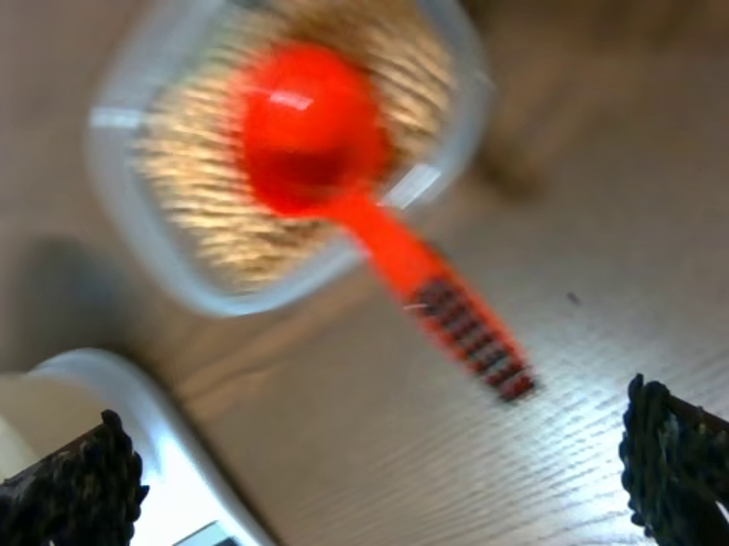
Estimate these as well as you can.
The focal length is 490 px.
the scoop located at <322, 144> lateral side: left
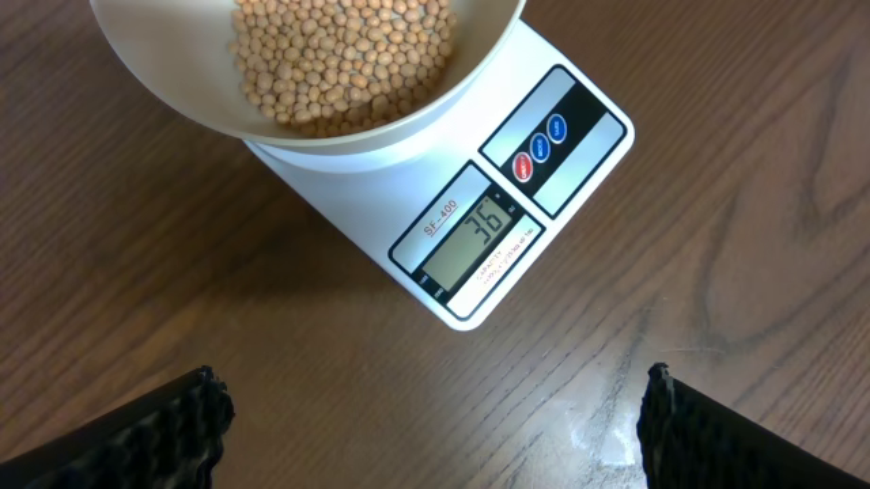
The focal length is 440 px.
the grey display located at <473, 231> lateral side: right
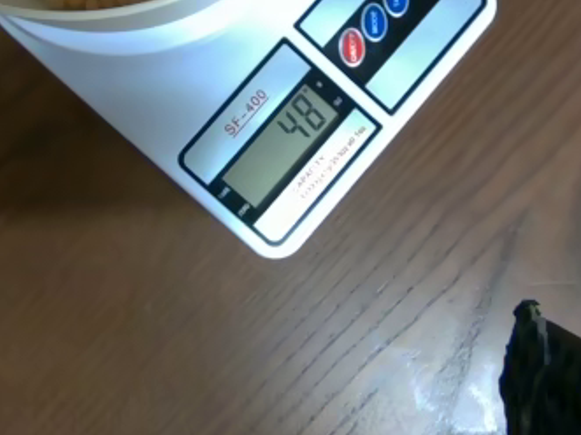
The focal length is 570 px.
the scale located at <274, 165> lateral side: right
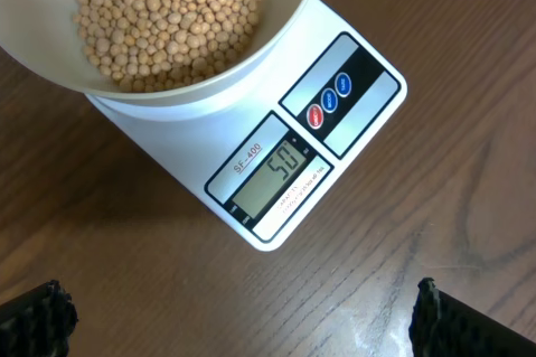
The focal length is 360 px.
the bowl located at <294, 11> lateral side: right
